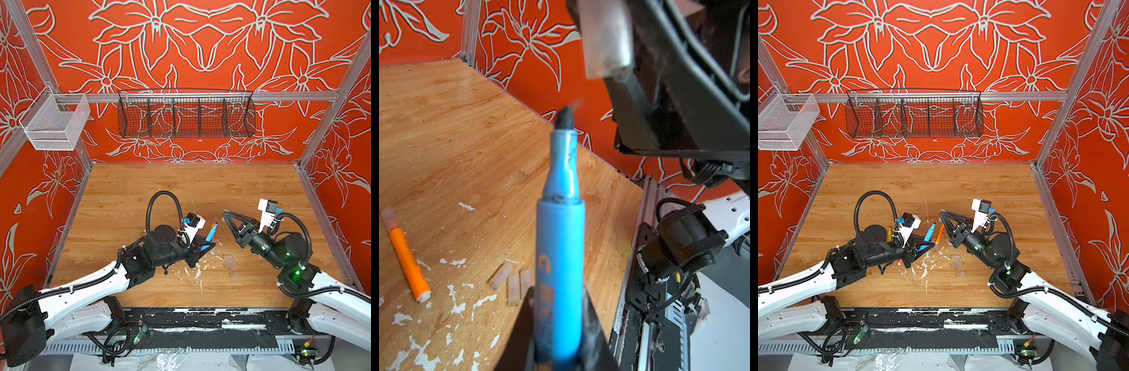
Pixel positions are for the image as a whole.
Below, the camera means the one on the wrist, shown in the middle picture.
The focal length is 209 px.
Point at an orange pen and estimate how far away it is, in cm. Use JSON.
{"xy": [407, 260], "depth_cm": 26.0}
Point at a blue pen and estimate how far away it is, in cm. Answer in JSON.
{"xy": [560, 257], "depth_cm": 5.9}
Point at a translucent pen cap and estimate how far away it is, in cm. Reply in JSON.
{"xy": [604, 35], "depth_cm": 6.1}
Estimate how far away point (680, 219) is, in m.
0.336
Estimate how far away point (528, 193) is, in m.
0.427
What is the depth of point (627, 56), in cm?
6.2
